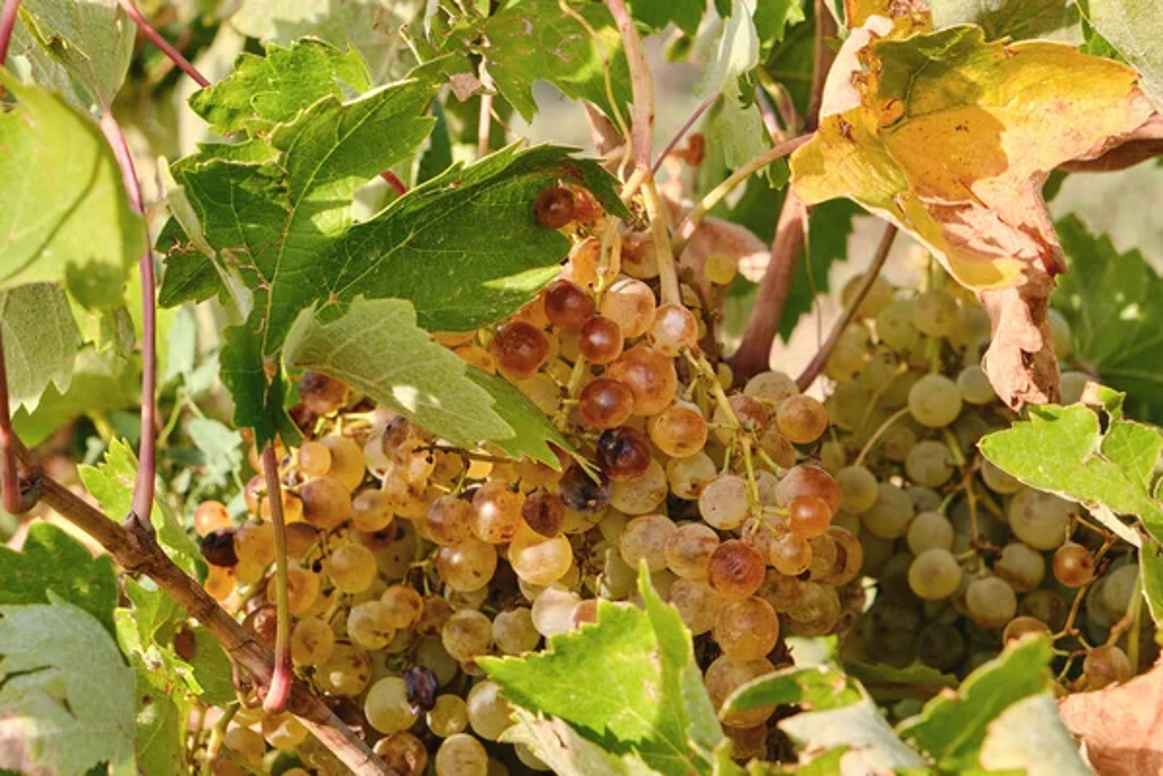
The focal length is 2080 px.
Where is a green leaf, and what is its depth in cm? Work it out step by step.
Position in the image: (398, 369)
Opposite edges: (301, 317), (512, 433)
Apparent size = sqrt((512 - 301)^2 + (433 - 317)^2) = 241 px
True size ≈ 5.4 cm
Depth = focal length * true size / apparent size = 2080 * 5.4 / 241 = 46.6 cm
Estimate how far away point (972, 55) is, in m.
0.488
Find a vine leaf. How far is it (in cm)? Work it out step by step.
Position in the image: (974, 163)
Opposite edges: (880, 16), (1055, 396)
Apparent size = sqrt((1055 - 880)^2 + (396 - 16)^2) = 418 px
True size ≈ 9.8 cm
Depth = focal length * true size / apparent size = 2080 * 9.8 / 418 = 48.8 cm
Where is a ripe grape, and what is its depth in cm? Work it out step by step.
Position in the image: (646, 379)
Opposite edges: (625, 354), (667, 404)
Apparent size = sqrt((667 - 625)^2 + (404 - 354)^2) = 65 px
True size ≈ 1.6 cm
Depth = focal length * true size / apparent size = 2080 * 1.6 / 65 = 51.2 cm
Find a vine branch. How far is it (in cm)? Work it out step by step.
Position in the image: (849, 309)
Opposite edges: (801, 388), (896, 227)
Apparent size = sqrt((896 - 801)^2 + (388 - 227)^2) = 187 px
True size ≈ 5.5 cm
Depth = focal length * true size / apparent size = 2080 * 5.5 / 187 = 61.2 cm
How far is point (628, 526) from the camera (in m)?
0.494
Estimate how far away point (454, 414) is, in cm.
46.2
